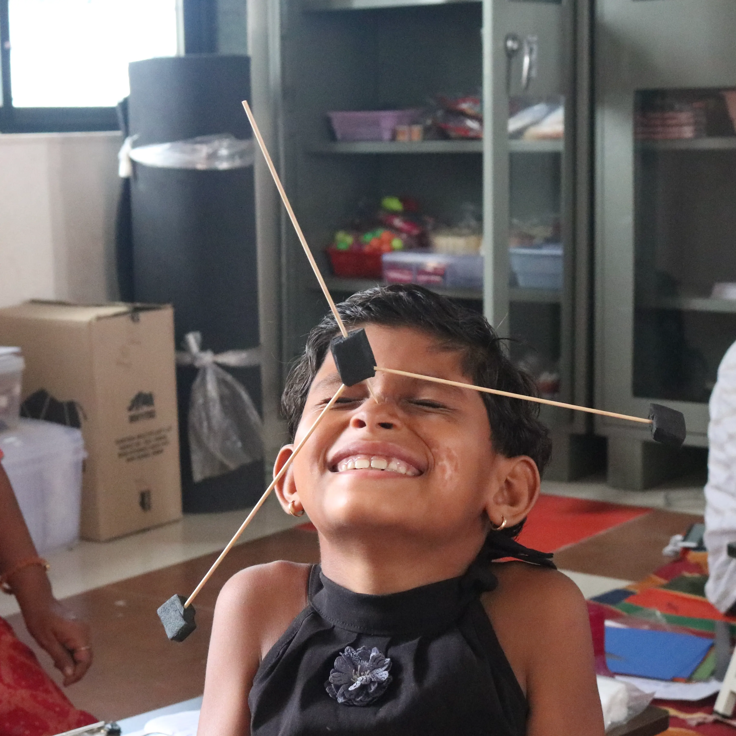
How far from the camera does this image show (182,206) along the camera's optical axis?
3254 millimetres

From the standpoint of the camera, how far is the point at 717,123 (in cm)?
336

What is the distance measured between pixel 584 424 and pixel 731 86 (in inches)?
41.1

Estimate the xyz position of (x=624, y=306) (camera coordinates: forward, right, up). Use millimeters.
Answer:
(3492, 748, 180)

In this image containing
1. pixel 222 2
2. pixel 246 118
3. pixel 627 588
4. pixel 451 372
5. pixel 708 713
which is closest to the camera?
pixel 451 372

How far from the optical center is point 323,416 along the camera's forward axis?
917 mm

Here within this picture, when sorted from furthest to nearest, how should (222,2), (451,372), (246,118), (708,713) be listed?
(222,2) → (246,118) → (708,713) → (451,372)

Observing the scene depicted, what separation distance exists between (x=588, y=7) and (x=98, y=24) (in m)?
1.46

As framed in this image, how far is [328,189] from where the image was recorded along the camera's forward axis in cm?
417

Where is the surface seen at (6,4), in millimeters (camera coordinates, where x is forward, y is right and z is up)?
(3348, -1009, 1015)

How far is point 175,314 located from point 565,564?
1267 millimetres

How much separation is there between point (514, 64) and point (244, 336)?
3.44 ft

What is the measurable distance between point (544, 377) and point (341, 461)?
2.82 m

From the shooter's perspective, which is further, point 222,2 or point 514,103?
point 222,2

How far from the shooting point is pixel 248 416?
3.35m

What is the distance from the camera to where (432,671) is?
0.89m

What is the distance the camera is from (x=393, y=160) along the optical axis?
444cm

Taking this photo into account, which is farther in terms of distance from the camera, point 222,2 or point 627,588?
point 222,2

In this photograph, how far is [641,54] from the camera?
11.1 feet

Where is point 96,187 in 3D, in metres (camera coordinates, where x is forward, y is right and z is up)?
(3.52, -0.80, 0.53)

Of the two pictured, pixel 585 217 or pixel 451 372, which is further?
pixel 585 217

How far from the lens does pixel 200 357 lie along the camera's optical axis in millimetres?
3283

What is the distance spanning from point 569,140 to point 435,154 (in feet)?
2.95
